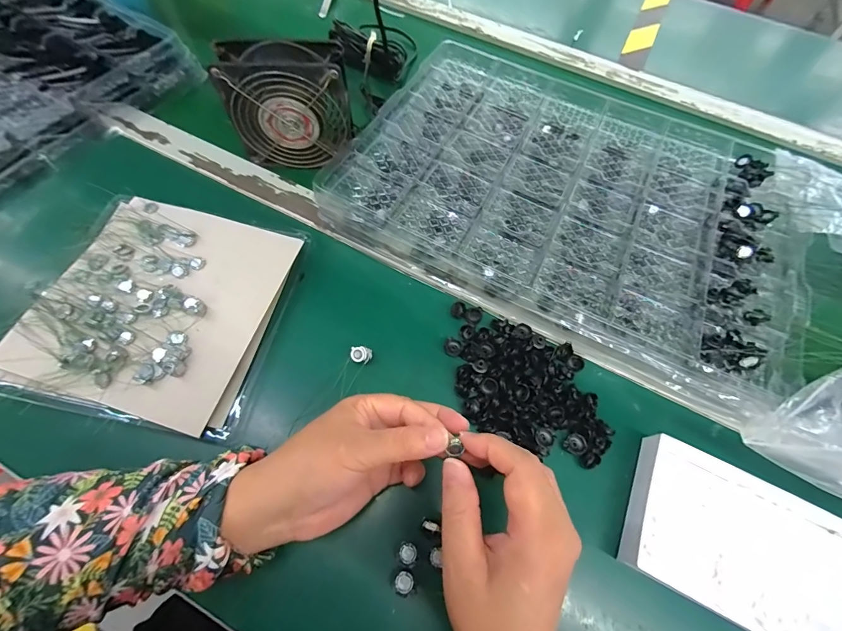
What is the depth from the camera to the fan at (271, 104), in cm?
38.6
